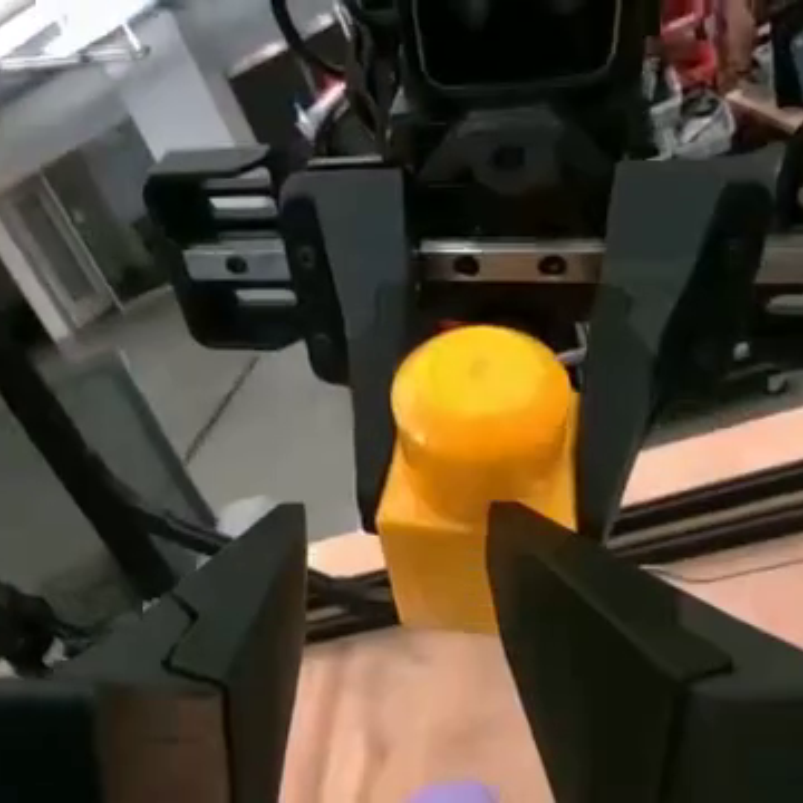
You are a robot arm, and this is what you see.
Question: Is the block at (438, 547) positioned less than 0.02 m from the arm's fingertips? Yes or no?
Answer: yes

